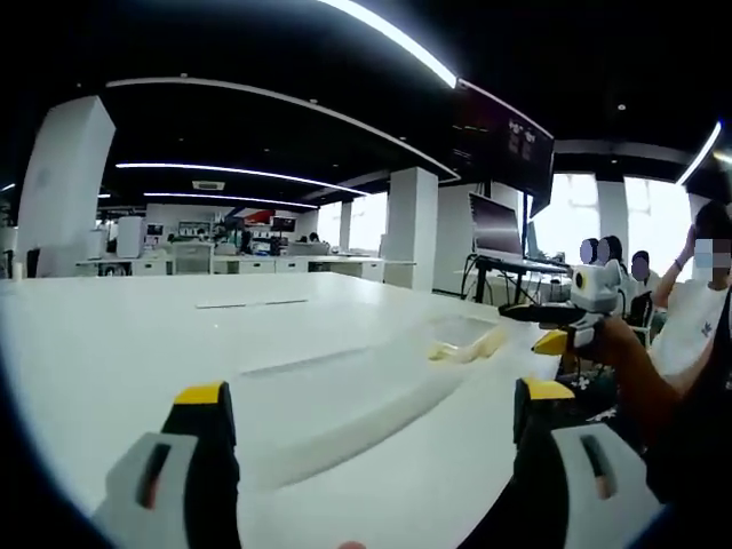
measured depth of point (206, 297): 53 centimeters.
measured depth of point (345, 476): 12 centimeters.
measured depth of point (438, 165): 406 centimeters.
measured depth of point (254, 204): 551 centimeters.
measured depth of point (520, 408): 7 centimeters.
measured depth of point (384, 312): 56 centimeters.
